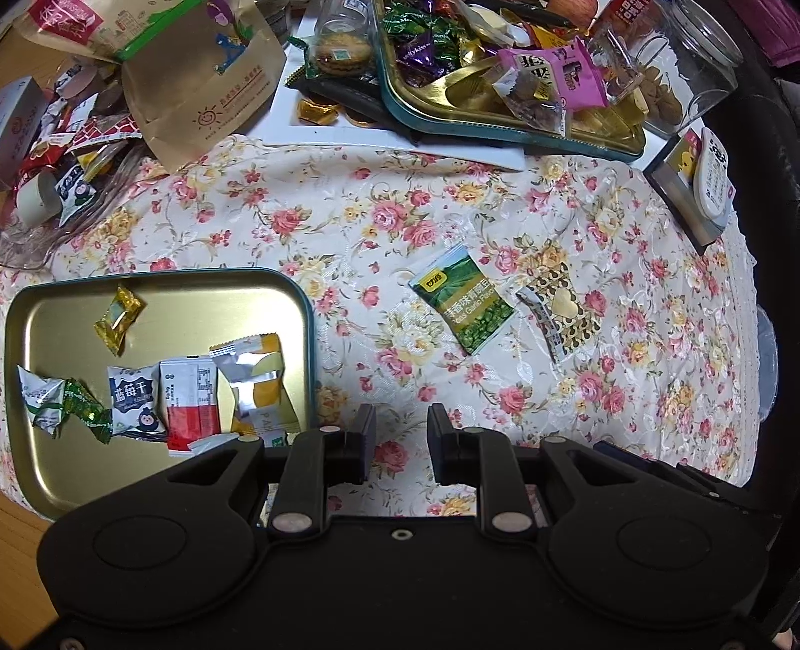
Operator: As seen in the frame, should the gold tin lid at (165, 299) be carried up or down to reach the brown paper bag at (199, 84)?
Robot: up
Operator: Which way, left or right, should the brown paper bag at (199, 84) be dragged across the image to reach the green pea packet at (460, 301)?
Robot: right
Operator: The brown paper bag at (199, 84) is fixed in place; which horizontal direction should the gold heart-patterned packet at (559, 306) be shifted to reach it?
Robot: left
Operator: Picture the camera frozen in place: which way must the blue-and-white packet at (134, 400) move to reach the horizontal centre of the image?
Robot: right
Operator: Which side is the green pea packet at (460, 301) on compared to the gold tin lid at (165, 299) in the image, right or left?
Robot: right
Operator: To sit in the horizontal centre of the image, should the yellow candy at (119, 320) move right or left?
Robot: right
